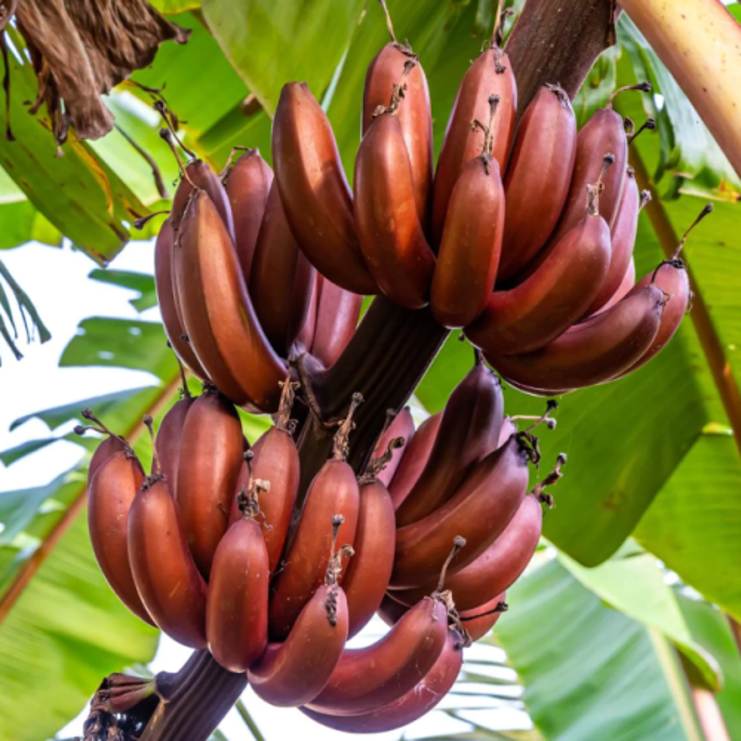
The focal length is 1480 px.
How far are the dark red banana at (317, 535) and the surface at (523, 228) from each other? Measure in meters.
0.221
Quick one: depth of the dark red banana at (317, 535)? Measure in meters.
0.874
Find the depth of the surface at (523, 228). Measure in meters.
0.891
